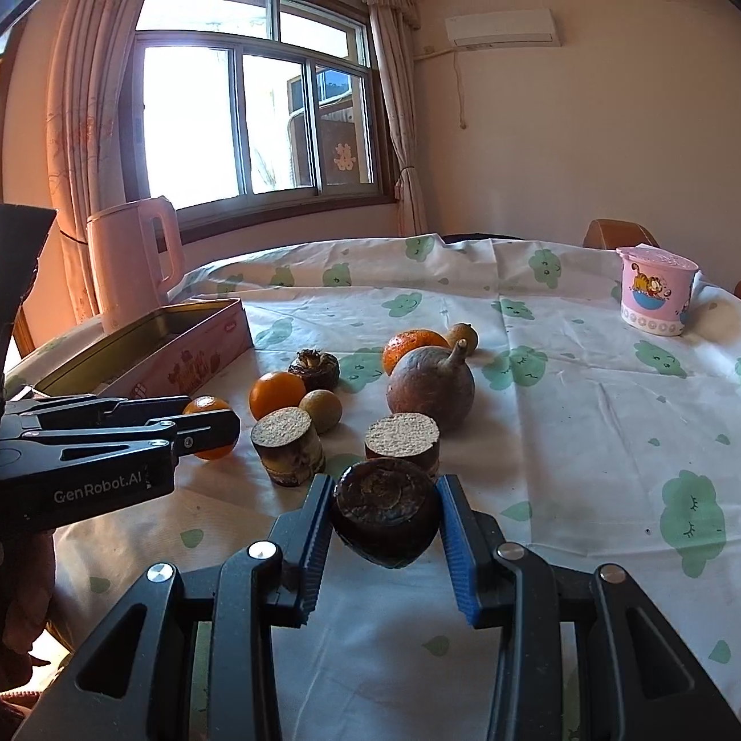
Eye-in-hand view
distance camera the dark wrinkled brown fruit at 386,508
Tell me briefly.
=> Depth: 10.1 cm.
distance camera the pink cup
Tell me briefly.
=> Depth: 26.3 cm.
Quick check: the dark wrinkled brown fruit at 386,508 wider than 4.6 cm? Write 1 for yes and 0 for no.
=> 0
